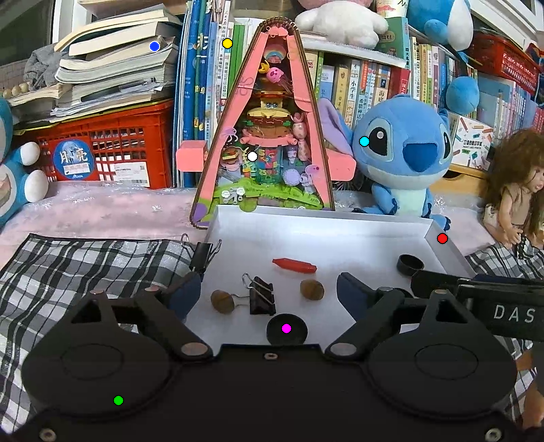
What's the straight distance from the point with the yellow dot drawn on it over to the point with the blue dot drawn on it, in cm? 9.9 cm.
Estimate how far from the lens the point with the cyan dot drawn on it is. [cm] 29.0 cm.
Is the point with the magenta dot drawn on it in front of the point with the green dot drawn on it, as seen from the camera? No.
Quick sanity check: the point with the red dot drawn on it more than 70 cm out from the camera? No.
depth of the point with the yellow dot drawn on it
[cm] 28.6 cm.
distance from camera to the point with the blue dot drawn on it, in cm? 25.1 cm.
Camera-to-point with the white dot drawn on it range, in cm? 28.6 cm.
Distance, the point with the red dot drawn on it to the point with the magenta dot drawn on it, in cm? 24.2 cm.
